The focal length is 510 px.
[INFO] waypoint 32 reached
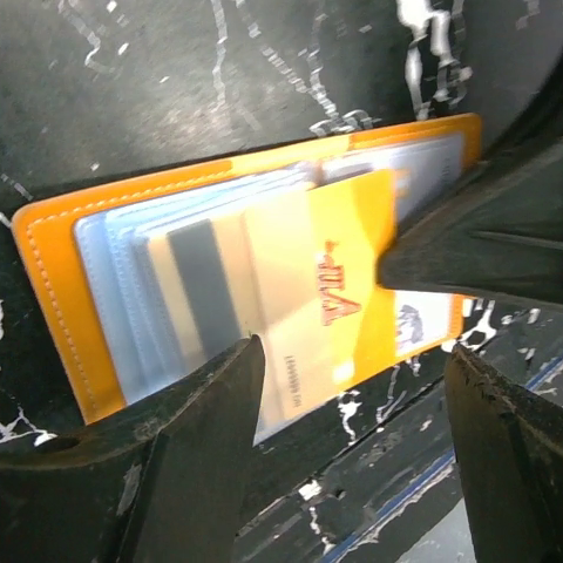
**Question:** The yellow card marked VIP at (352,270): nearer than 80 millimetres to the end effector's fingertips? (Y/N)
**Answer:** Y

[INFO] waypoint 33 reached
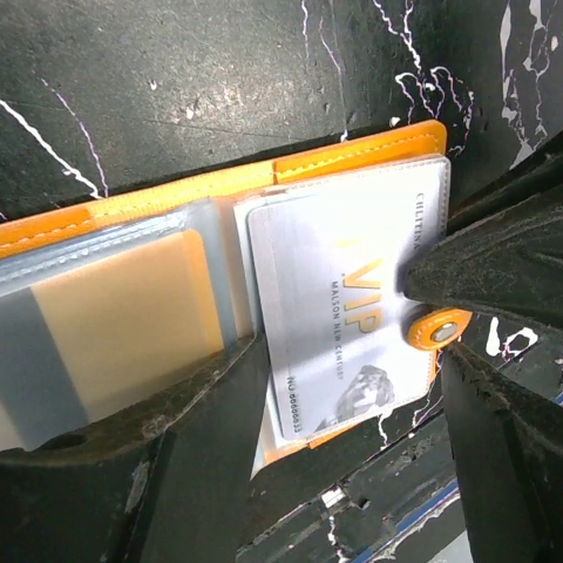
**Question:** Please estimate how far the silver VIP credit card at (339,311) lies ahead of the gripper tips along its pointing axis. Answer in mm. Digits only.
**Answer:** 8

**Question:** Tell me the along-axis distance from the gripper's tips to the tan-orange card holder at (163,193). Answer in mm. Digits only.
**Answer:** 7

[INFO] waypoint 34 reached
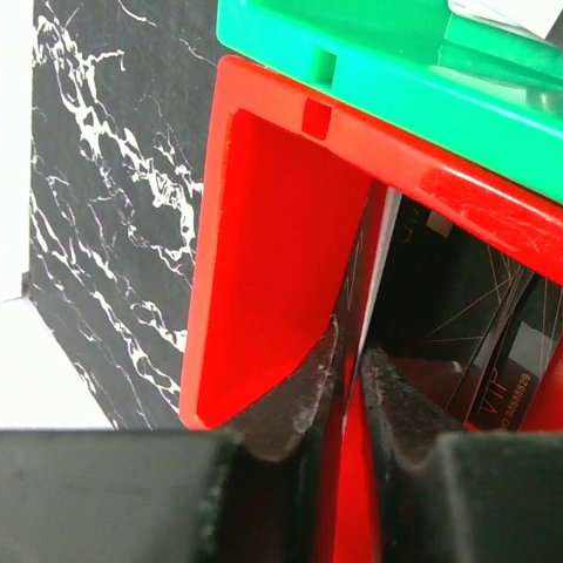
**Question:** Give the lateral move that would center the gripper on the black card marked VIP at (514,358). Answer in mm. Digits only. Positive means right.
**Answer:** 52

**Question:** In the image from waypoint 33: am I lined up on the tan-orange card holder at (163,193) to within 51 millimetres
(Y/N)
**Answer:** N

